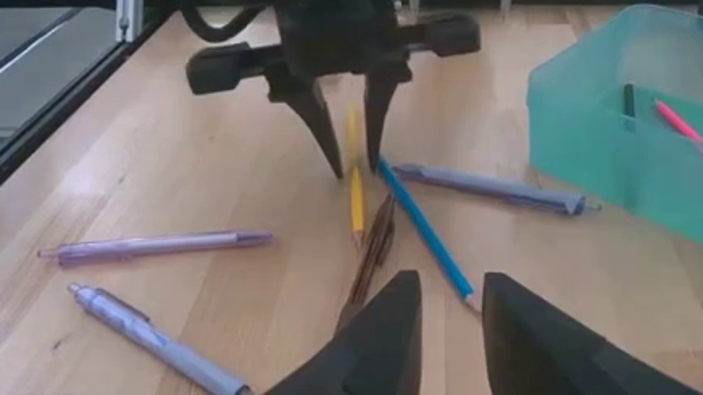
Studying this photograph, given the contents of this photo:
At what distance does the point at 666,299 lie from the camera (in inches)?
10.79

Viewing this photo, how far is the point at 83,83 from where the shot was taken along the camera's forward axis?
531mm

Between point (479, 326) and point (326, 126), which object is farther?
point (326, 126)

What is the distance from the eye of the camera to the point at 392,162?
0.40 meters

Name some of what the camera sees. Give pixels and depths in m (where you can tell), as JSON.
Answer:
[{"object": "black pen", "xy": [628, 100], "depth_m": 0.434}, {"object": "pink pencil", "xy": [686, 126]}]

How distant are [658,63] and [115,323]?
0.46m

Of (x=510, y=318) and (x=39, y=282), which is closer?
(x=510, y=318)

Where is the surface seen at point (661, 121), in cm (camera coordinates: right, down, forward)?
(25.3, -6.2, 40.7)

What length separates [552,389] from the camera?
6.9 centimetres

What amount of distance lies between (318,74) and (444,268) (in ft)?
0.44

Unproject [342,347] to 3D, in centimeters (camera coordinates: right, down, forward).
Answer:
(-0.1, 2.1, 7.3)

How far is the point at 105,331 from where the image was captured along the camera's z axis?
0.965ft

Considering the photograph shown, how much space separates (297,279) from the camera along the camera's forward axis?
31.1 centimetres

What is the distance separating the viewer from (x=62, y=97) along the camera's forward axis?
0.51 metres

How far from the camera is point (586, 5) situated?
0.62 metres

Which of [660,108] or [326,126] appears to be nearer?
[326,126]

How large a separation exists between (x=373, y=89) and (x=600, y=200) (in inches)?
6.72
